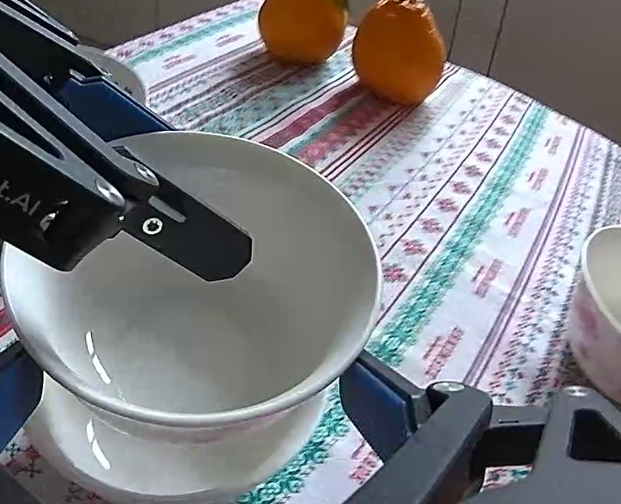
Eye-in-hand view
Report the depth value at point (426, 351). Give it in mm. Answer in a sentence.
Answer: The z-distance from the camera to point (426, 351) is 297 mm.
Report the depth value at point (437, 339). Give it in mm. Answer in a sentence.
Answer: The z-distance from the camera to point (437, 339) is 304 mm.
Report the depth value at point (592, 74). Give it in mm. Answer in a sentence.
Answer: The z-distance from the camera to point (592, 74) is 979 mm.
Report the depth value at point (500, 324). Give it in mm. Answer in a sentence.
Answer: The z-distance from the camera to point (500, 324) is 320 mm.
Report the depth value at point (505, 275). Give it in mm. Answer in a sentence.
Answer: The z-distance from the camera to point (505, 275) is 352 mm.
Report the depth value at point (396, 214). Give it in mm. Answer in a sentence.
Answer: The z-distance from the camera to point (396, 214) is 377 mm.
